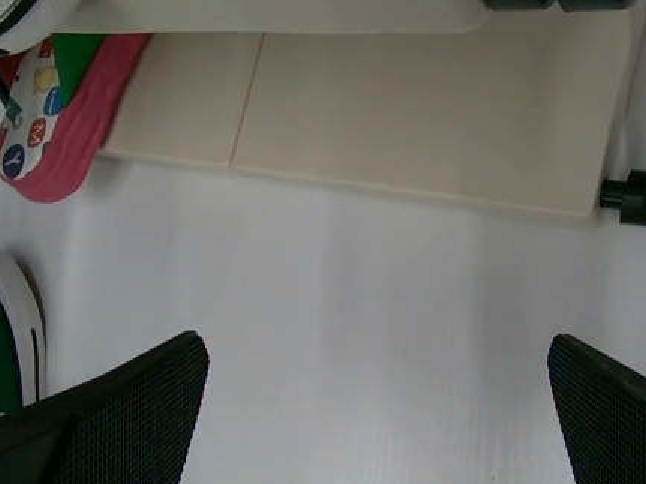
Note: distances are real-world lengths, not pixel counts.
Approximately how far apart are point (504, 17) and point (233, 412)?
0.955 ft

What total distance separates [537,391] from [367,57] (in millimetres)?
211

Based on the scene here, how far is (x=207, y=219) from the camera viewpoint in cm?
43.1

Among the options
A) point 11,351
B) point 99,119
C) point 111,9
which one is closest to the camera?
point 111,9

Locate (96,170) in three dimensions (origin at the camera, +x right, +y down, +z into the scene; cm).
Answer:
(-18.5, -5.8, 50.6)

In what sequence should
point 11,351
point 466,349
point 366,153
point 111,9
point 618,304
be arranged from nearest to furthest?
point 111,9 < point 618,304 < point 466,349 < point 366,153 < point 11,351

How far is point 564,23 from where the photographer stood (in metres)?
0.287

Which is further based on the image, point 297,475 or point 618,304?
point 297,475

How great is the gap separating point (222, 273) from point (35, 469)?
0.337 meters

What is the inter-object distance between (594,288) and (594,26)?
12.9 centimetres

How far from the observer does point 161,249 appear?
0.451 m

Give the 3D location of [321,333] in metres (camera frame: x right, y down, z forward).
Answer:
(-0.001, 0.057, 0.364)

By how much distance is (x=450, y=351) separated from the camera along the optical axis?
0.317 m

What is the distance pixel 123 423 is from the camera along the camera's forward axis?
0.105 meters

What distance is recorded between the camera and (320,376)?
360 mm

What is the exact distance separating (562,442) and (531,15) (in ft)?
0.715

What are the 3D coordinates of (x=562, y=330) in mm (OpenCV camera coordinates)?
(122, 45, 287)

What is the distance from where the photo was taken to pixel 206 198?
0.435m

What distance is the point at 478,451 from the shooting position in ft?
0.981

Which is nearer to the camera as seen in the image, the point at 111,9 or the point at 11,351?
the point at 111,9

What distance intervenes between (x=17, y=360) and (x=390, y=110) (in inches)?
14.08

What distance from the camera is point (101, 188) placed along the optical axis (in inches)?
19.70

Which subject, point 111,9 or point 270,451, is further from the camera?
point 270,451
